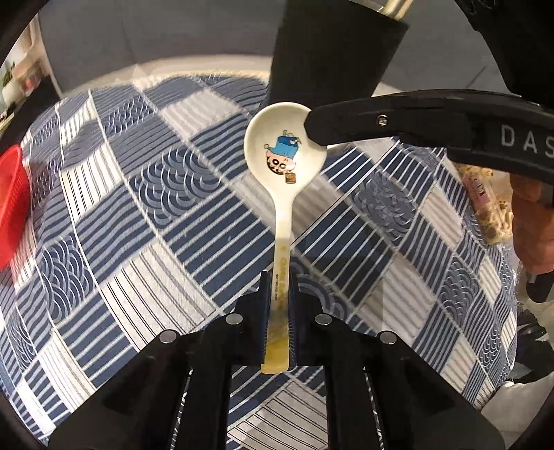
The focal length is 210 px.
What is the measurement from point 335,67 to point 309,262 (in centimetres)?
15.2

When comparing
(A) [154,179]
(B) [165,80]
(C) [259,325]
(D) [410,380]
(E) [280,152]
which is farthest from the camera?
(B) [165,80]

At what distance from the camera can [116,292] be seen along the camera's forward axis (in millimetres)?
127

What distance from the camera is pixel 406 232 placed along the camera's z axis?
0.628 feet

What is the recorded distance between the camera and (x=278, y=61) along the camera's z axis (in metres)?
0.139

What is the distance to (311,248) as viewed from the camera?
0.551 feet

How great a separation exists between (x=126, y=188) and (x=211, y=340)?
16.7 cm

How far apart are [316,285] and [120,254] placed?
160mm

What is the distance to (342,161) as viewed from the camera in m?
0.211

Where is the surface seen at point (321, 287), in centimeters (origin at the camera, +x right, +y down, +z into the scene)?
(3.5, 4.8, 15.7)

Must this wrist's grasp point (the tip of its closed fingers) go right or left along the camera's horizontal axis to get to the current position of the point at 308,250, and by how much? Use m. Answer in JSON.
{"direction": "right", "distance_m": 0.026}

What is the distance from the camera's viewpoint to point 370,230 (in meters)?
0.184

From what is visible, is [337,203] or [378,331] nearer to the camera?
[378,331]

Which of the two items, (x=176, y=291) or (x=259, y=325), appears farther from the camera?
(x=176, y=291)

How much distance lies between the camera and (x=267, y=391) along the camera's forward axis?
0.120m

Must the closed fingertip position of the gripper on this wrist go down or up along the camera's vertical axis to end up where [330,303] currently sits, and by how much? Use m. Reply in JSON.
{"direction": "down", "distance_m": 0.026}

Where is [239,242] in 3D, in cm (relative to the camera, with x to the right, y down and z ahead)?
(-2.7, 1.3, 16.1)

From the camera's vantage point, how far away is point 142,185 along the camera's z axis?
0.165 meters

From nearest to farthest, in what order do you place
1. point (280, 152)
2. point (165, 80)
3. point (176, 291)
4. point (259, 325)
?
1. point (259, 325)
2. point (280, 152)
3. point (176, 291)
4. point (165, 80)

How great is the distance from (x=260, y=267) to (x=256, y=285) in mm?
14

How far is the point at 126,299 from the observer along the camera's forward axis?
0.416 ft

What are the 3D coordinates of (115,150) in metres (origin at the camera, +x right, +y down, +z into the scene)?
(-0.174, -0.081, 0.174)

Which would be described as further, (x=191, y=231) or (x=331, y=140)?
(x=191, y=231)

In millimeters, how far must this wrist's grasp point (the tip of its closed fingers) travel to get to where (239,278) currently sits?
33

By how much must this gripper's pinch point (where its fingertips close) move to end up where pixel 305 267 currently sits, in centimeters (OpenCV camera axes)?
(2.3, -0.2, 3.1)

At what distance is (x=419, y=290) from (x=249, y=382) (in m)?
0.175
